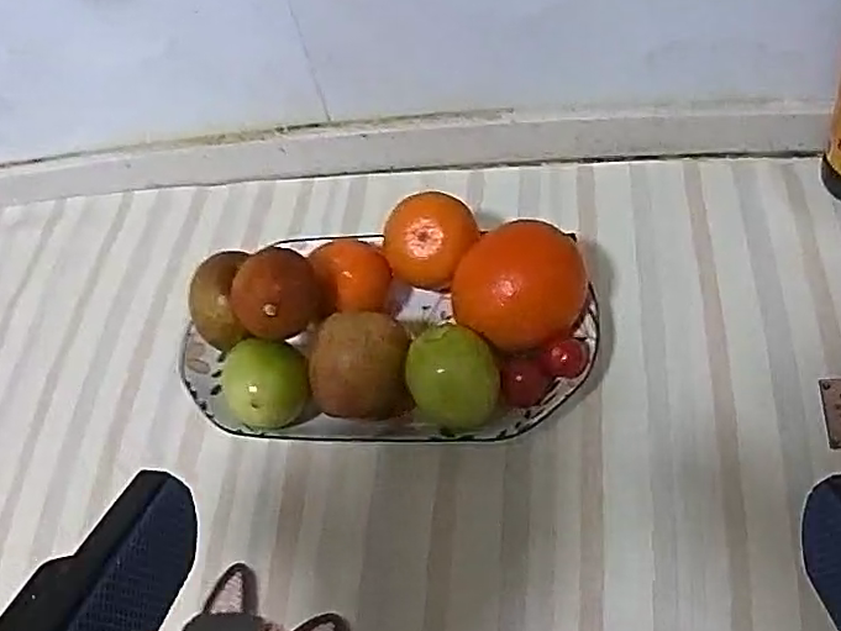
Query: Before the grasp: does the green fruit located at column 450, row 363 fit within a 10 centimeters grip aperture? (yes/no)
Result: Yes
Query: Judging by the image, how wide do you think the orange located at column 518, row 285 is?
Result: I'd put it at 7.4 centimeters.
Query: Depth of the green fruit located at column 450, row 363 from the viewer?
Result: About 41.3 centimeters from the camera.
